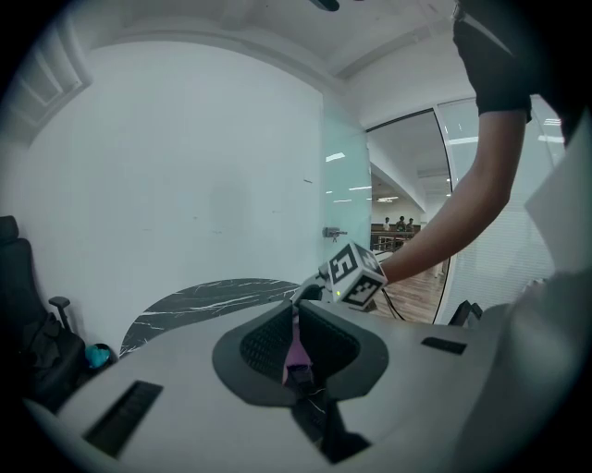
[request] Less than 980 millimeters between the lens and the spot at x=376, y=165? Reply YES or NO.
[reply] NO.
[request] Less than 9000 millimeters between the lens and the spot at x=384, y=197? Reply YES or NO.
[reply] YES.
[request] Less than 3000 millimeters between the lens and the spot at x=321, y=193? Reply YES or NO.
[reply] YES.
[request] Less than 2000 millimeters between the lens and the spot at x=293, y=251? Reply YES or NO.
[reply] YES.
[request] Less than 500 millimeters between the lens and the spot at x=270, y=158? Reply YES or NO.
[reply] NO.
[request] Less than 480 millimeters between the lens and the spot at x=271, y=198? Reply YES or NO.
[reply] NO.
